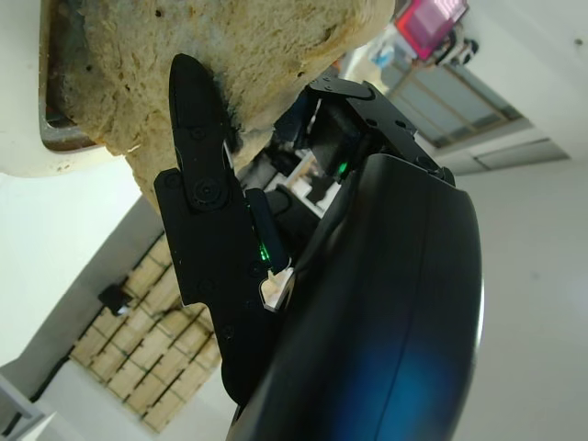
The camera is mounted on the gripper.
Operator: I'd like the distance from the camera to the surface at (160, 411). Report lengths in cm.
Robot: Approximately 279.5 cm
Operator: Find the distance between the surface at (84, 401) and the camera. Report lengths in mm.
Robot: Approximately 2783 mm
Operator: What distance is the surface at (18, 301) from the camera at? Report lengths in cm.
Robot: Approximately 47.0 cm
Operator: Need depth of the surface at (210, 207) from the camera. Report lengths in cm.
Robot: Approximately 7.2 cm
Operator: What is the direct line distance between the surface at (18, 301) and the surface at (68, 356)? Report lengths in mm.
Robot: Approximately 3243 mm
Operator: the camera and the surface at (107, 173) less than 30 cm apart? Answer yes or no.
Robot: No
